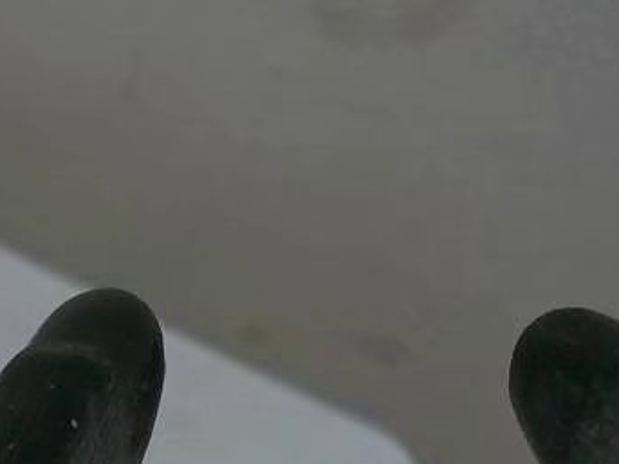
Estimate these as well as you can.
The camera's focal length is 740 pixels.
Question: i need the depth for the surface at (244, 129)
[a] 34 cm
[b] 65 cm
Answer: [a]

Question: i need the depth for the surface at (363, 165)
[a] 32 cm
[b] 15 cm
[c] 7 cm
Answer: [a]

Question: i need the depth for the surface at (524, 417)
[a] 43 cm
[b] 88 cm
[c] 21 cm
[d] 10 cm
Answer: [d]

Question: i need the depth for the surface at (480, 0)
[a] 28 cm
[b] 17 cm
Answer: [a]

